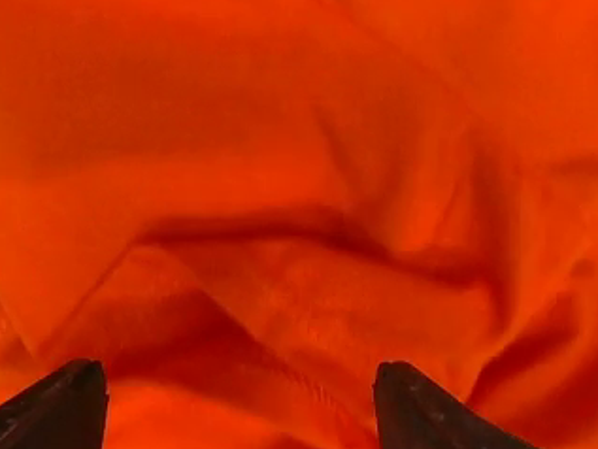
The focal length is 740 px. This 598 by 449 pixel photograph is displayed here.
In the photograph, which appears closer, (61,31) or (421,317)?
(61,31)

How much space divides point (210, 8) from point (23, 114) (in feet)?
0.179

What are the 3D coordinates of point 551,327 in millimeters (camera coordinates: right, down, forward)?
(74, 30, 217)

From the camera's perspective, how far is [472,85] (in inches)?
7.54

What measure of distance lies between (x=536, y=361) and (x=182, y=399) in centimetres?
10.5

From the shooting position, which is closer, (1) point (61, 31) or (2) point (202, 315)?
(1) point (61, 31)

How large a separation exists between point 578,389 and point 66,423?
170mm

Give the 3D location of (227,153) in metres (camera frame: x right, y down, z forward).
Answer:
(-0.019, -0.018, 0.195)

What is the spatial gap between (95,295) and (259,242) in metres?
0.049

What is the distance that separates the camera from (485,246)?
205 mm

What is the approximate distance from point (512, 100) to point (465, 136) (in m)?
0.014

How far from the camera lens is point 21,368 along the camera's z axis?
21.8cm

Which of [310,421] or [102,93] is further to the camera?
[310,421]

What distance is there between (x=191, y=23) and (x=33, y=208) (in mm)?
65

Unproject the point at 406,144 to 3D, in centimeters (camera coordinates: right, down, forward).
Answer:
(2.8, -2.1, 19.6)

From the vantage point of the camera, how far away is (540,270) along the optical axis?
7.99 inches

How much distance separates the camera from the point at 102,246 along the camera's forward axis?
201mm

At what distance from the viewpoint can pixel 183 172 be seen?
0.195m

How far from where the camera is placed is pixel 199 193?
19.8 centimetres

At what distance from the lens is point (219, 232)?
0.670 ft

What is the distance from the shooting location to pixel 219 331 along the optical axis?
21.4cm
